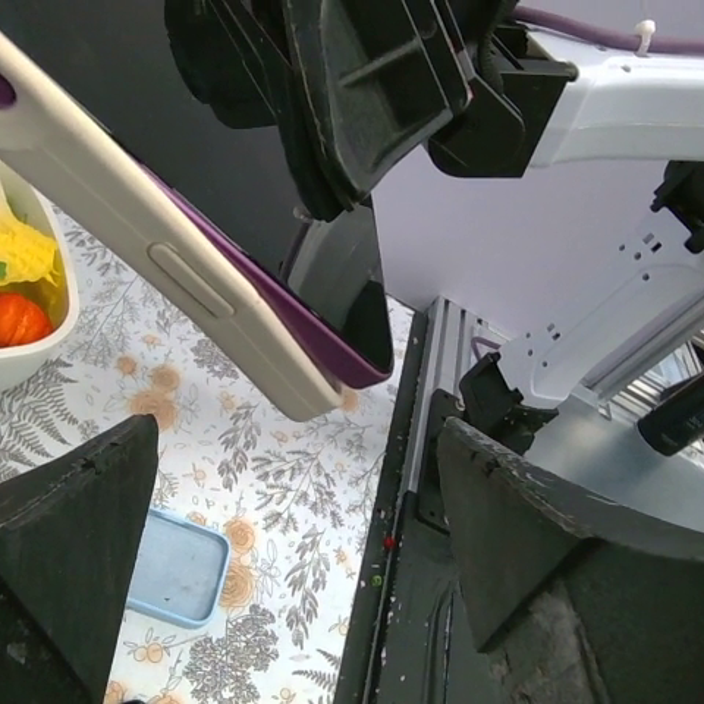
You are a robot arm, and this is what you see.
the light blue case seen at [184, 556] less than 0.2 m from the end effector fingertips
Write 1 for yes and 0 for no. 0
